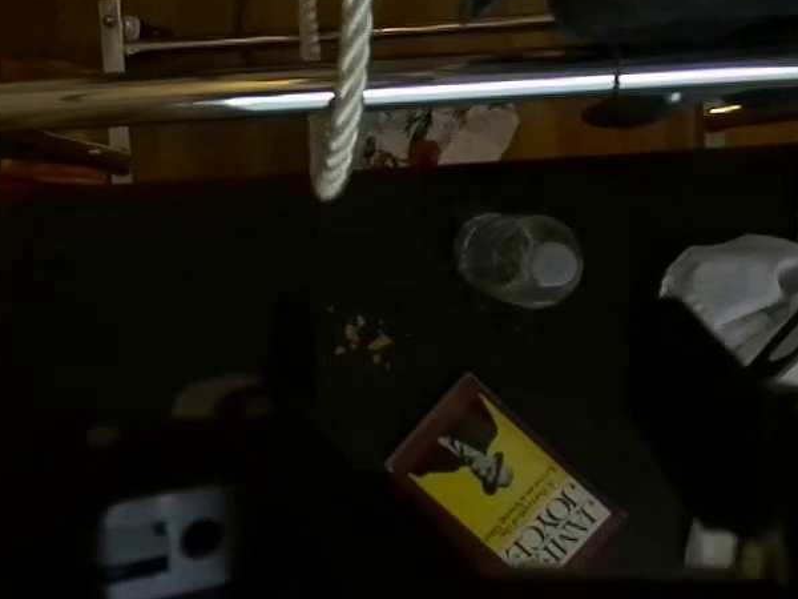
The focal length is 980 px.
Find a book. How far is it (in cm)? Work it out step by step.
Location: (522, 510)
Edges: (423, 420), (577, 562)
Size in pixels = √((577 - 423)² + (562 - 420)²) = 209 px
Physical size ≈ 18.6 cm
Distance = focal length · physical size / size in pixels = 980 · 18.6 / 209 = 87.2 cm
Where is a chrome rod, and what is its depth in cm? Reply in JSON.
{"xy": [444, 80], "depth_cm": 37.1}
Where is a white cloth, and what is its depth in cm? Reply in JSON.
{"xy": [741, 280], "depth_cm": 81.9}
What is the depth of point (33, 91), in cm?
36.0
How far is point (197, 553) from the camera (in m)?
0.117
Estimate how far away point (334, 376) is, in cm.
84.6
